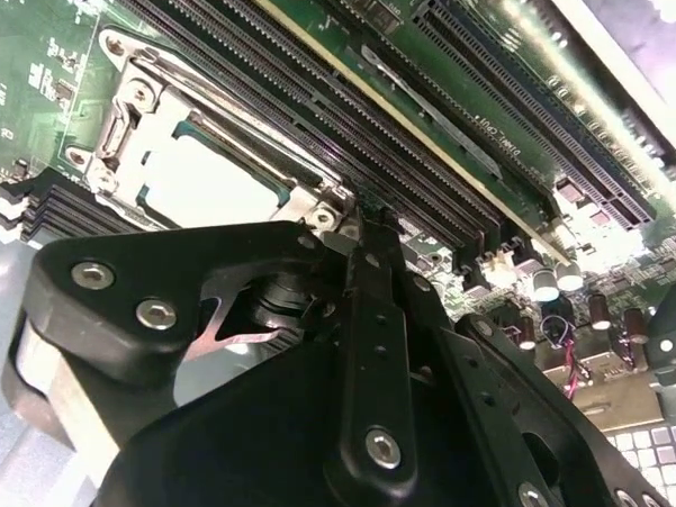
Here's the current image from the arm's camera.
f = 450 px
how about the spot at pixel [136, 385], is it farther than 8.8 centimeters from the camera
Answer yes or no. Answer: no
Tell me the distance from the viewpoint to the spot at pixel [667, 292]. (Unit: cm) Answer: roughly 15.8 centimeters
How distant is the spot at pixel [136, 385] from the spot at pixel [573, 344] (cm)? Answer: roughly 14.8 centimeters
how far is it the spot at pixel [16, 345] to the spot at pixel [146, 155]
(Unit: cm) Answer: roughly 9.1 centimeters
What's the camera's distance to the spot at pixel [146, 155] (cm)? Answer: roughly 15.0 centimeters
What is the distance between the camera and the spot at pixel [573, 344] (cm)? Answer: roughly 16.0 centimeters
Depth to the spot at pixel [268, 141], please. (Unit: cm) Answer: roughly 14.1 centimeters
